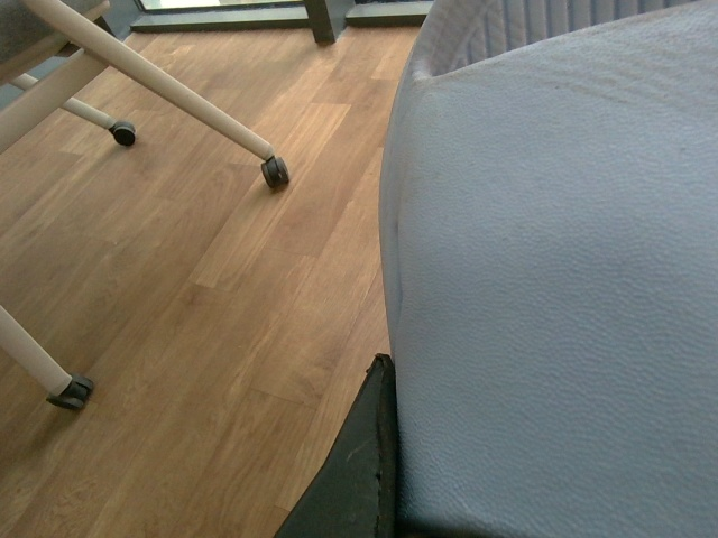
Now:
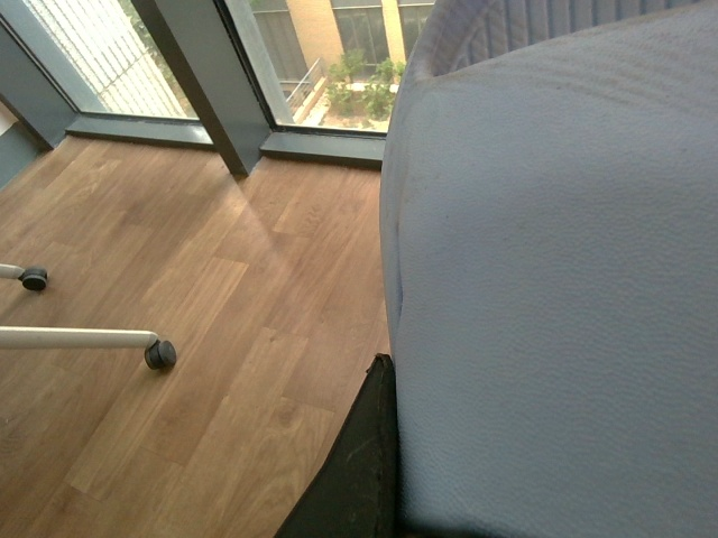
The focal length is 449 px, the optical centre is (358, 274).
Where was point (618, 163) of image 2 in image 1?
moved
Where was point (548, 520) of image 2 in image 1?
on the gripper
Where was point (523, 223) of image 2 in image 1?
moved
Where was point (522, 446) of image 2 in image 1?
on the gripper
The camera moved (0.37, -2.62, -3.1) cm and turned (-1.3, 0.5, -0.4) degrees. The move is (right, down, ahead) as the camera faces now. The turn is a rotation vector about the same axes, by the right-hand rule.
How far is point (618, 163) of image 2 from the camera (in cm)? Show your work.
Same point in image 1: it moved, so can't triangulate
Estimated depth ≈ 6.6 cm
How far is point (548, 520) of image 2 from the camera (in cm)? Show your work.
Same point in image 1: it moves with the camera, so can't triangulate
Estimated depth ≈ 5.9 cm
